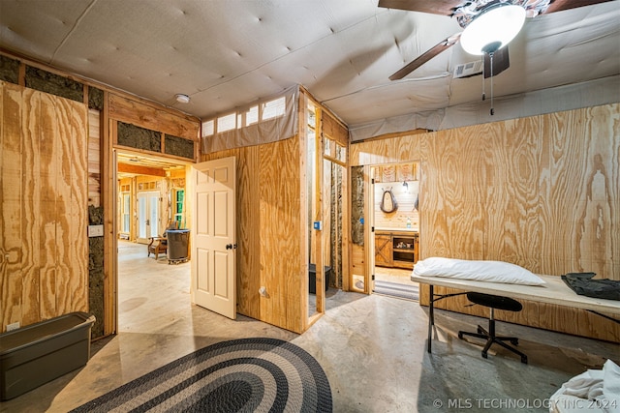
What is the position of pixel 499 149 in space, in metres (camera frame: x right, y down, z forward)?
(2.44, -0.74, 2.92)

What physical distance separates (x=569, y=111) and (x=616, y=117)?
387 millimetres

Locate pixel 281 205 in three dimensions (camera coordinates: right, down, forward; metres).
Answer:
(-0.34, -0.01, 2.72)

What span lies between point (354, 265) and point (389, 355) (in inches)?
71.9

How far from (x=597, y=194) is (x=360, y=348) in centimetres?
308

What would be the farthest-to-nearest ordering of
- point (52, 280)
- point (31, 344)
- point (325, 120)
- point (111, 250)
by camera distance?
point (325, 120) > point (111, 250) > point (52, 280) > point (31, 344)

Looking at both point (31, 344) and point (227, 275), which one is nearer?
point (31, 344)

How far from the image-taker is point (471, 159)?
3.08m

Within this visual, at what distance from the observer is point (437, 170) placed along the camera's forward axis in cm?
327

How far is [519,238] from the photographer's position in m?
2.82

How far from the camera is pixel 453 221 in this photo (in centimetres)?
317

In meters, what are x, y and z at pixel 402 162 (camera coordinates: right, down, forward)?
(1.44, -0.68, 3.53)

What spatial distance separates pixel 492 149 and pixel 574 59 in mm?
1036

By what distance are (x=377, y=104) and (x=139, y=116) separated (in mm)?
3122

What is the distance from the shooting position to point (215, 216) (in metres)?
3.17

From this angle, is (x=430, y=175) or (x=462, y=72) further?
(x=430, y=175)

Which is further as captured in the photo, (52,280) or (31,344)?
(52,280)

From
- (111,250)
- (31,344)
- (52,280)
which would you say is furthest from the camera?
(111,250)

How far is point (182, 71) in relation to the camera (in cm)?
234

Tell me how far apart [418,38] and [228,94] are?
213 cm

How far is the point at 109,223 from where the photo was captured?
8.51 ft

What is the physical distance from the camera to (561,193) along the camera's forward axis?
2.63 meters

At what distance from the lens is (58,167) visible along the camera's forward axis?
2215 mm
